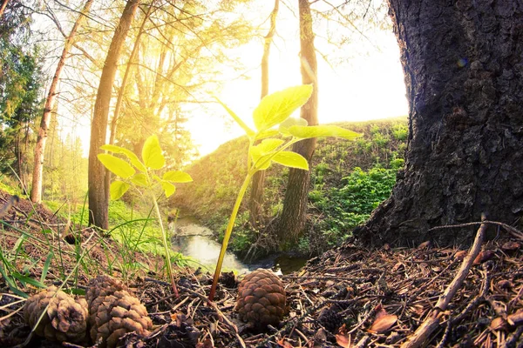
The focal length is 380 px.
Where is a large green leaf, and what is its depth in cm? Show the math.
Position in the image: (322, 131)
Endpoints: (288, 130), (361, 134)
Apparent span = √((361 − 288)² + (134 − 130)²) = 73 px
Actual span ≈ 5.6 cm
Distance from the camera = focal length × actual span ÷ apparent span = 380 × 5.6 ÷ 73 = 29.2 cm
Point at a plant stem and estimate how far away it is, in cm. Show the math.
Position in the image: (228, 233)
Endpoints: (209, 299), (249, 172)
Apparent span = √((249 − 209)² + (299 − 172)²) = 133 px
Actual span ≈ 12.3 cm
Distance from the camera = focal length × actual span ÷ apparent span = 380 × 12.3 ÷ 133 = 35.1 cm
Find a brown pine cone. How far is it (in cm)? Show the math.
Position in the image: (57, 316)
Endpoints: (26, 302), (85, 329)
Apparent span = √((85 − 26)² + (329 − 302)²) = 65 px
Actual span ≈ 4.5 cm
Distance from the camera = focal length × actual span ÷ apparent span = 380 × 4.5 ÷ 65 = 26.3 cm
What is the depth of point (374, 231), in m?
0.483
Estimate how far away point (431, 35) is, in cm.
42.9
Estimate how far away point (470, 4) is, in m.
0.405
